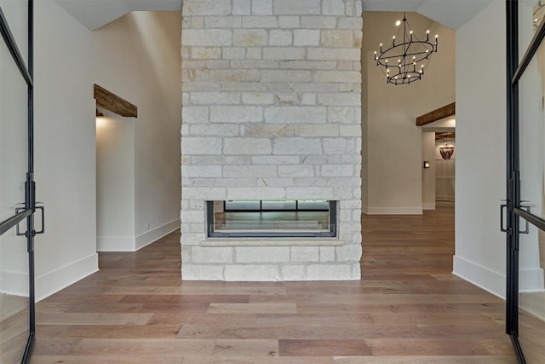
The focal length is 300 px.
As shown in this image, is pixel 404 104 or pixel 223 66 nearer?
pixel 223 66

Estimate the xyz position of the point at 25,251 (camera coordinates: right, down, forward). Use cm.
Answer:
(-161, 45, 192)

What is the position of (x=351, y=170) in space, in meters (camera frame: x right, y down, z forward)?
(0.81, -0.11, 3.04)

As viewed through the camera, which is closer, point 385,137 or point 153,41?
point 153,41

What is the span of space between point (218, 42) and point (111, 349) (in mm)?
2787

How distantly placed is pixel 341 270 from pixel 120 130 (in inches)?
141

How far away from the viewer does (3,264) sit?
157 cm

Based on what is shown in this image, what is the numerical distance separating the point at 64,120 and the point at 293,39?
2.46 metres

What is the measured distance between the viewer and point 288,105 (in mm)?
3041

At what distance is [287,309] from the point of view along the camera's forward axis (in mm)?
2408

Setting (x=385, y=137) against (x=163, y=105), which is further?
(x=385, y=137)

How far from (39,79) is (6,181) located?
5.06ft

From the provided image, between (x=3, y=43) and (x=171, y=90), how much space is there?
4.58 m

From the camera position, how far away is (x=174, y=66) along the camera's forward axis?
19.8 feet

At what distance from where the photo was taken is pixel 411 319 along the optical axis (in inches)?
87.8

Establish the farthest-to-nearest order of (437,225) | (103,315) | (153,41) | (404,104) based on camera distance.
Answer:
(404,104)
(437,225)
(153,41)
(103,315)

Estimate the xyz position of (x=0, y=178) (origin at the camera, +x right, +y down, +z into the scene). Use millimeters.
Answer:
(-1413, -18, 1533)

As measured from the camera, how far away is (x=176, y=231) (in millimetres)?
5820

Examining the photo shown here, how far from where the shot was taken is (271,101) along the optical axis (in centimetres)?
304

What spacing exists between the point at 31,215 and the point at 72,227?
1.39 meters

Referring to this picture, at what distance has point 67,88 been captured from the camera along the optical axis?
3.03 m

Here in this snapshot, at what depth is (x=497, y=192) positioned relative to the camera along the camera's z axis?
2.72 m

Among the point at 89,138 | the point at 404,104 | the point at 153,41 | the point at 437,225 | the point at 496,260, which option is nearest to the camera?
the point at 496,260
